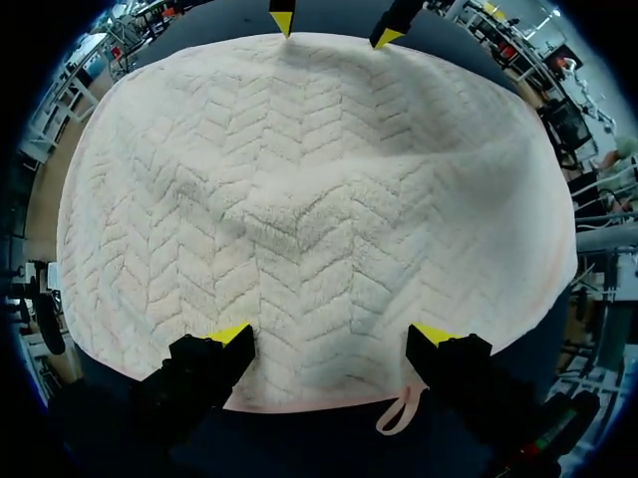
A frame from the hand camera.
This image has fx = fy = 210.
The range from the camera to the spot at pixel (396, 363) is 11.0 cm.
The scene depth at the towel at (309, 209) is 11.1 cm.
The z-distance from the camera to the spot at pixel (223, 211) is 10.6 cm.
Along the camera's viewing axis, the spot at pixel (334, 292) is 10.9 cm out.
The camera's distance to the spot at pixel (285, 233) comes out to 10.9 cm.
